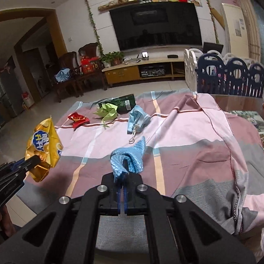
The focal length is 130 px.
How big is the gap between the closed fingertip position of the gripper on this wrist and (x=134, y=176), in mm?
31

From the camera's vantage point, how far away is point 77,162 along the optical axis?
0.997ft

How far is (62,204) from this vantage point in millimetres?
59

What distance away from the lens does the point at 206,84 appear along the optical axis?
3.846 feet

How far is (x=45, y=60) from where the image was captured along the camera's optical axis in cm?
339.1

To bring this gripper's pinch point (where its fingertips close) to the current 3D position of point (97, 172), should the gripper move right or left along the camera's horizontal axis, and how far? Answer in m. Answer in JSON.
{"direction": "left", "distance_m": 0.070}

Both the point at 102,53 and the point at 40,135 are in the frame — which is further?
the point at 102,53

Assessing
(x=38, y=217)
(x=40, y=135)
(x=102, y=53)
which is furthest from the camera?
(x=102, y=53)

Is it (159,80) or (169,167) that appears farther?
(159,80)

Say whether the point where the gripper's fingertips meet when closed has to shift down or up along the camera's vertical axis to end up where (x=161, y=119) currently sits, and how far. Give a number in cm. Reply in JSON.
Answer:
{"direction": "up", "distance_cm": 7.4}

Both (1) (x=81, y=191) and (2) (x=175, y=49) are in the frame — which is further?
(2) (x=175, y=49)

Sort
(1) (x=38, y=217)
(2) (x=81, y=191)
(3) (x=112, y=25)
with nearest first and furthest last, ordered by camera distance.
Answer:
(1) (x=38, y=217) < (2) (x=81, y=191) < (3) (x=112, y=25)

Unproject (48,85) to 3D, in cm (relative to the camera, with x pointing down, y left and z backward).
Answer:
(-177.4, 312.5, -373.8)

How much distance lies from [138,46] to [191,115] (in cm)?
232.6

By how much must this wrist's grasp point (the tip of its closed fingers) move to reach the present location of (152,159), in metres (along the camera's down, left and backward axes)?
(0.024, -0.055, -0.144)

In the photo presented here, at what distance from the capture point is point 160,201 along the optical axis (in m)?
0.07

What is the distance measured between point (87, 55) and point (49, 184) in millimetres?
2760

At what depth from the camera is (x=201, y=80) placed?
115.9cm

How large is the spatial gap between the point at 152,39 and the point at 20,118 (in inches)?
158.11

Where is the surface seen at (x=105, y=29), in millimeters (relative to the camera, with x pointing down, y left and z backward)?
(-2079, 488, -1846)

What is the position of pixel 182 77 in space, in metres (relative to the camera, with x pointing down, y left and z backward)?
(-1.028, -0.976, -2.086)

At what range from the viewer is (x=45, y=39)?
2818 mm

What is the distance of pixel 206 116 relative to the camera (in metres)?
0.35

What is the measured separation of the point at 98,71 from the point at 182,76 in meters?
1.53

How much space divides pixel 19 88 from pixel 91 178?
473.6 centimetres

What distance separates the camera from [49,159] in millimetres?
188

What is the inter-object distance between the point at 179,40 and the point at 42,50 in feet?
15.54
